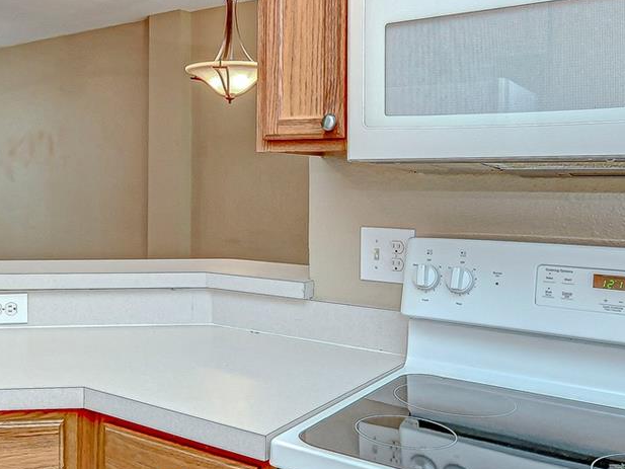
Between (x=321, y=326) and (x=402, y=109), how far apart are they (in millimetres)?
670

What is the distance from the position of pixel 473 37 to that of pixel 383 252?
23.8 inches

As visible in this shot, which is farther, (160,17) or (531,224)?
(160,17)

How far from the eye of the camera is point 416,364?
1644mm

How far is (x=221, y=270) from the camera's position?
2077 mm

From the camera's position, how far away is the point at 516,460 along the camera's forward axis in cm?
119

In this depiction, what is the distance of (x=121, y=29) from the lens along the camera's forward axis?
242 inches

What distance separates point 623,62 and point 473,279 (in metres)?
0.52

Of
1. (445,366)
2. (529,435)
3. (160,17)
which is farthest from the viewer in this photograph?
(160,17)

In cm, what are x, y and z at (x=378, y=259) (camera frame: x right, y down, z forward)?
(14, 5, 180)

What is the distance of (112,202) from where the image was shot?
20.7ft

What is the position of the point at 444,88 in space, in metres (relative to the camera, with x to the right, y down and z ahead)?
(0.22, -0.26, 1.37)

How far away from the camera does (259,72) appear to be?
1552mm

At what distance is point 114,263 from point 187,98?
3.91 metres

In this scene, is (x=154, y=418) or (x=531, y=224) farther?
(x=531, y=224)

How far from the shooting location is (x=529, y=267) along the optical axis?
155 centimetres

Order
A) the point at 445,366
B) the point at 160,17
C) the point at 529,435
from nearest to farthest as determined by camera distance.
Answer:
the point at 529,435 < the point at 445,366 < the point at 160,17

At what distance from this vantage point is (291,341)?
1.88 meters

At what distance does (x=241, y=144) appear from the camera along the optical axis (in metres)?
5.68

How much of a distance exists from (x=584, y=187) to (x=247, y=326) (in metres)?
0.87

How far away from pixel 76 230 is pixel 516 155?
5.79 m

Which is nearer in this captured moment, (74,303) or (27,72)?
(74,303)

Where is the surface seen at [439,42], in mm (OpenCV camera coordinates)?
(216, -350, 1369)
